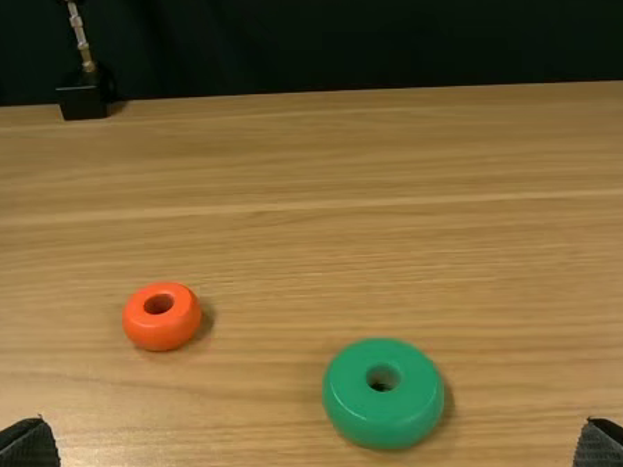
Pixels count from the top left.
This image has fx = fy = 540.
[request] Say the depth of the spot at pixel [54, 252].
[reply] 38.1 cm
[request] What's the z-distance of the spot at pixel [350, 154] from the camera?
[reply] 48.4 cm
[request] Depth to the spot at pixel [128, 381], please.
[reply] 28.5 cm
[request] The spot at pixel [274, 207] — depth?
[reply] 41.9 cm
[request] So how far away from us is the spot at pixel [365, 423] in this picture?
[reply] 23.8 cm
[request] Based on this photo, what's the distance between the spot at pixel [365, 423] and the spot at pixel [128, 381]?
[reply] 13.1 cm
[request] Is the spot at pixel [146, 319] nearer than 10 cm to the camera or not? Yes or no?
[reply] no
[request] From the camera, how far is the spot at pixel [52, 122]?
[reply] 56.6 cm
